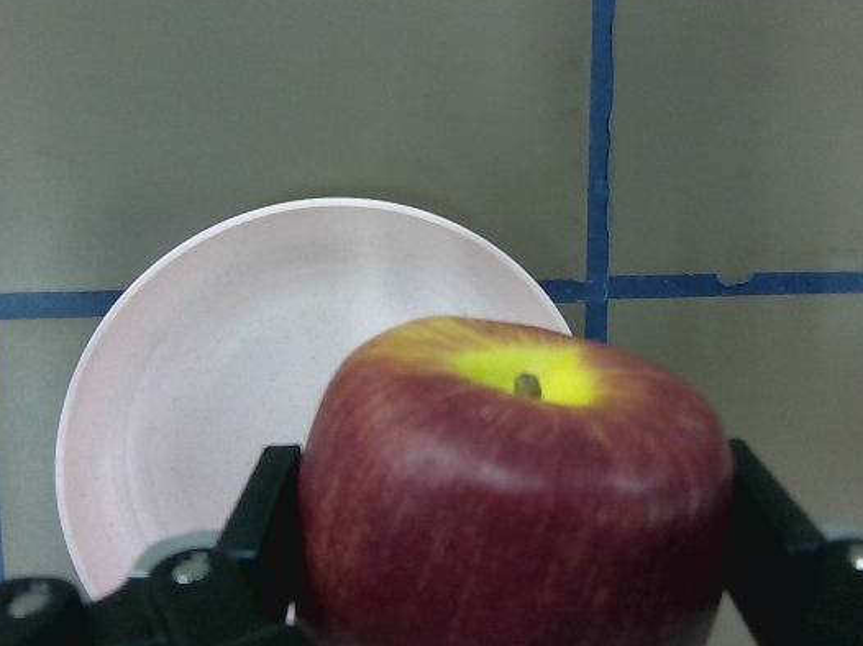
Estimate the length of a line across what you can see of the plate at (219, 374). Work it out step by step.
Actual size: about 16.7 cm
Opposite edges: (54, 476), (471, 231)
Apparent size = sqrt((471 - 54)^2 + (476 - 231)^2) = 484 px
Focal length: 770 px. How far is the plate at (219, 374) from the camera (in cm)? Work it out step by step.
Depth = focal length * actual size / apparent size = 770 * 16.7 / 484 = 26.6 cm
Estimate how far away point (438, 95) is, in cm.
29.9
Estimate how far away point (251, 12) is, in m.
0.285
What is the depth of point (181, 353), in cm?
28.4
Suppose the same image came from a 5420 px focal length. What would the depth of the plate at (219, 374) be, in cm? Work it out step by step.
Depth = focal length * actual size / apparent size = 5420 * 16.7 / 484 = 187.0 cm
